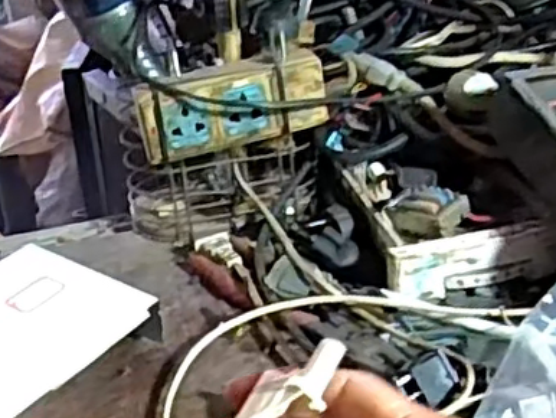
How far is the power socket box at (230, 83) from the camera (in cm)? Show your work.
Edge pixels: (139, 129), (325, 81)
Physical size ≈ 13.8 cm
Apparent size = √((325 − 139)² + (129 − 81)²) = 192 px
Focal length ≈ 860 px
Distance from the camera = focal length × physical size ÷ apparent size = 860 × 13.8 ÷ 192 = 61.8 cm
